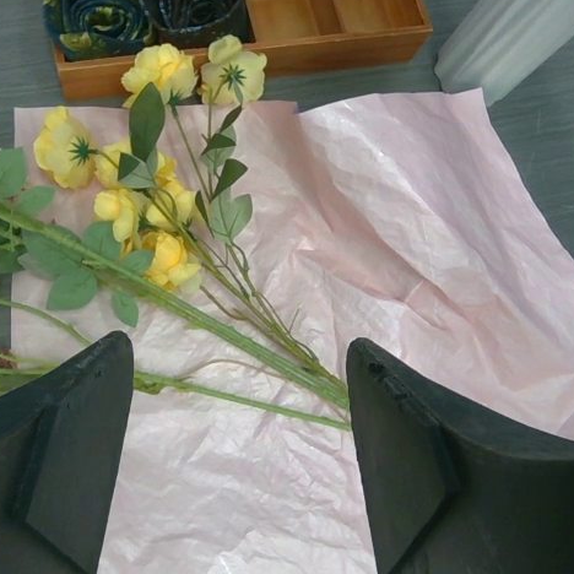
Would the test x < width / 2 evaluate to true for the white vase?
=> no
To slide the white vase away from the centre of the photo, which side of it should I push, right or left?
=> left
